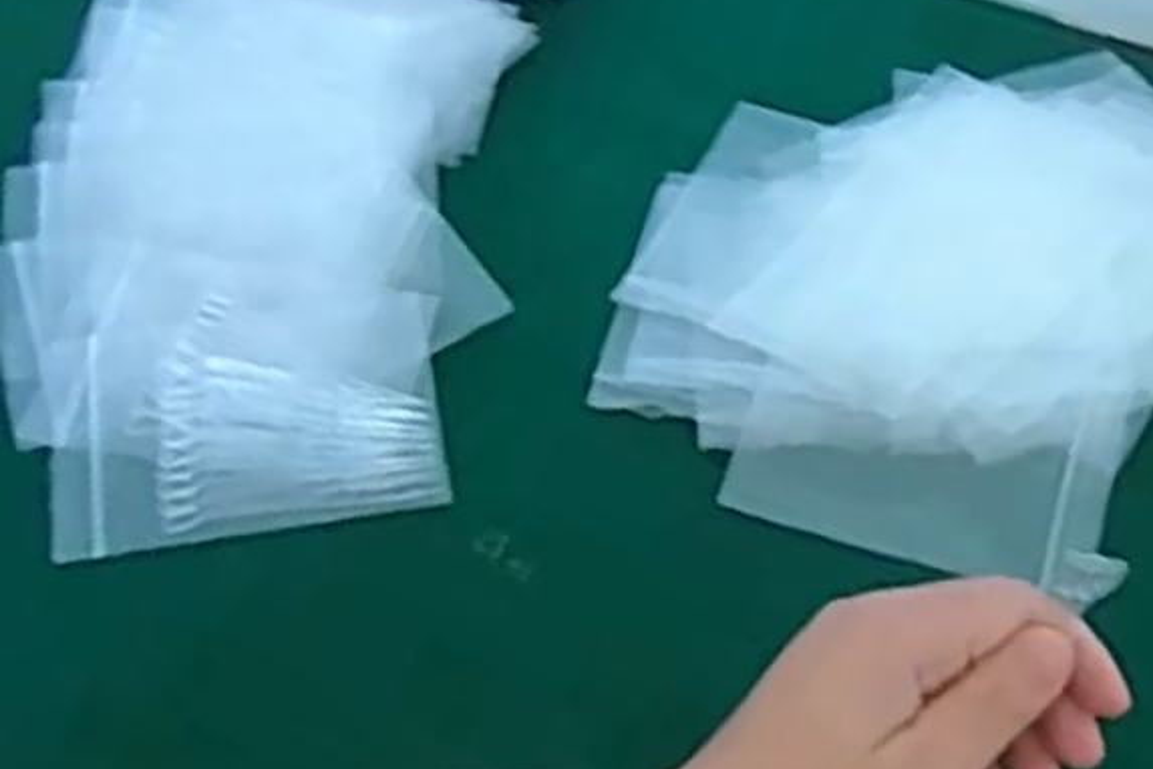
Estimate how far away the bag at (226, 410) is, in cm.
52.6
